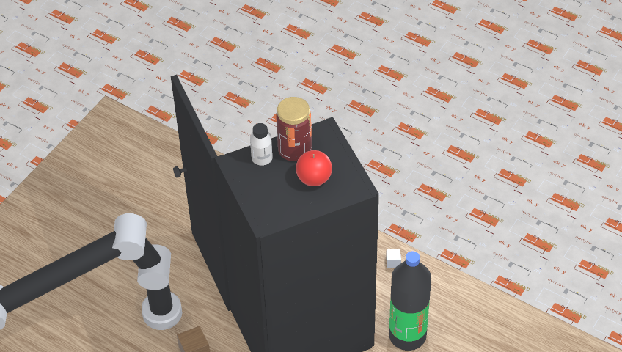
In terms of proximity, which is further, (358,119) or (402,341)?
(358,119)

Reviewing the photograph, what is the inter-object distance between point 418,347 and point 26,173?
192.2 centimetres

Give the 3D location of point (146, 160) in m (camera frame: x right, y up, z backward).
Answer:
(-0.423, 0.041, -3.727)

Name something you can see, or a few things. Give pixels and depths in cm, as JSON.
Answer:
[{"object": "block", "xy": [393, 257], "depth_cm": 348.1}]

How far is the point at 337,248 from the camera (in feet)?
9.828

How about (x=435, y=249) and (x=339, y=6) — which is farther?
(x=339, y=6)

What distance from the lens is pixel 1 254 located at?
354.7cm

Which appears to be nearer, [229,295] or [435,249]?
[229,295]

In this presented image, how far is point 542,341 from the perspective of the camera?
336.5 cm

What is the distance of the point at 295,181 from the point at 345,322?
0.436 m

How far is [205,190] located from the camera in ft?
10.423

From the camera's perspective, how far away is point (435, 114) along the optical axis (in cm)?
494.1

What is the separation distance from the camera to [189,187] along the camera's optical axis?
11.080ft

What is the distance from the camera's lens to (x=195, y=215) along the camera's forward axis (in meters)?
3.433

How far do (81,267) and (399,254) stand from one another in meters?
0.786

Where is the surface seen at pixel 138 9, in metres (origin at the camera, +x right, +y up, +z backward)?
(-0.626, 0.605, -5.280)

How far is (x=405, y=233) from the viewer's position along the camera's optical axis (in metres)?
4.627

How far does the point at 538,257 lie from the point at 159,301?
1.619 m
